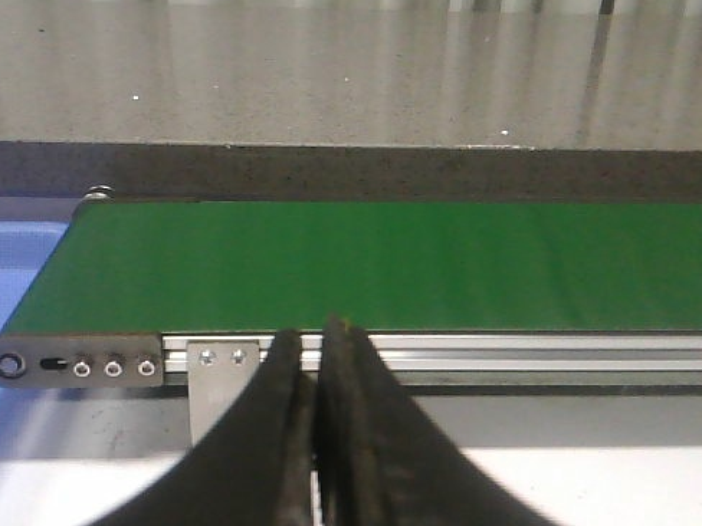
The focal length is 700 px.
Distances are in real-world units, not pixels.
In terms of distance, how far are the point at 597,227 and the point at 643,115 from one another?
196 mm

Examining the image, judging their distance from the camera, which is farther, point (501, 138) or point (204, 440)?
point (501, 138)

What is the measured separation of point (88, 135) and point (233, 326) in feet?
0.77

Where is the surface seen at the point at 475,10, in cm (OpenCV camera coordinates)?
(20.0, -40.7, 112.5)

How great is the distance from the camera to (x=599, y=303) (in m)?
0.37

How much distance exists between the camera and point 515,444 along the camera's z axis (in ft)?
1.24

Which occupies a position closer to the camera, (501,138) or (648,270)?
(648,270)

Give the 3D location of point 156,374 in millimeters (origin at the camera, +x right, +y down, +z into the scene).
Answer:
(-91, 52, 329)

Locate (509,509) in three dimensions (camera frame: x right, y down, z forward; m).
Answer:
(0.015, 0.023, 0.070)

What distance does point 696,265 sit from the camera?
411 millimetres

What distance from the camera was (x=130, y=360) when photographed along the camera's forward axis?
12.86 inches

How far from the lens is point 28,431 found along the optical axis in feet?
1.19

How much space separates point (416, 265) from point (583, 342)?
0.320 ft

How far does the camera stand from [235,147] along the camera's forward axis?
1.618 feet

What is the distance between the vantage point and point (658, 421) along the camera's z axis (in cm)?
39.9

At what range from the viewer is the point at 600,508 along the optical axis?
0.34 metres

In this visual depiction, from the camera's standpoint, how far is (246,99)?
59.3 centimetres

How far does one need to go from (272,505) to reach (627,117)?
1.923 ft

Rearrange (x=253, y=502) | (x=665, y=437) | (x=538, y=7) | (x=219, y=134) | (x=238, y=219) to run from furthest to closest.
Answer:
(x=538, y=7) > (x=219, y=134) > (x=238, y=219) > (x=665, y=437) > (x=253, y=502)

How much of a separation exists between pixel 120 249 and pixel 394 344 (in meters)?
0.17

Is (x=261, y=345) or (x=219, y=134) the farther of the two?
(x=219, y=134)

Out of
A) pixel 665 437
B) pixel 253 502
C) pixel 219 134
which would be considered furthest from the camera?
pixel 219 134

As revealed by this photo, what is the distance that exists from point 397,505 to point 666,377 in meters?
0.33
